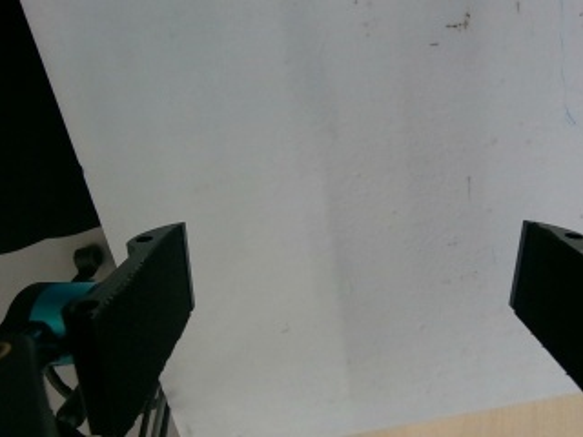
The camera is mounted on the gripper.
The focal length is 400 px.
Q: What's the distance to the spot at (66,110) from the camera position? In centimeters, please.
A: Looks like 24.1 cm.
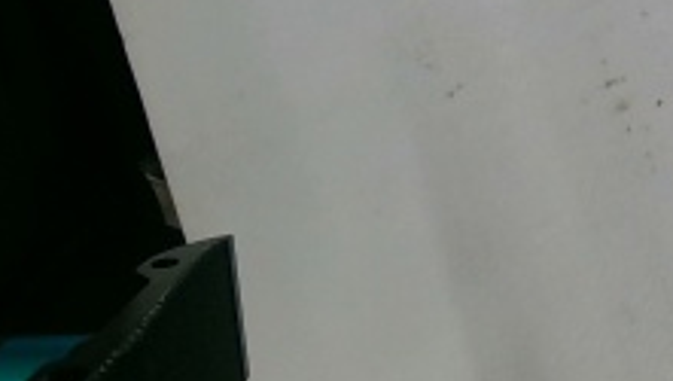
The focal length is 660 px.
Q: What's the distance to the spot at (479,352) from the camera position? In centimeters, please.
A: Looks like 25.4 cm.
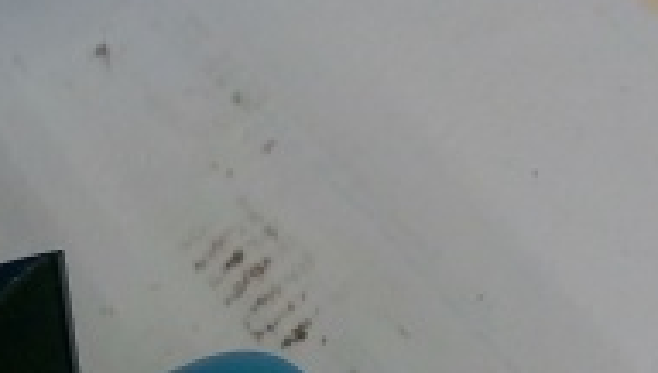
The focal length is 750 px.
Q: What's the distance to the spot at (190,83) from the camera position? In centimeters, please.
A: Looks like 38.2 cm.
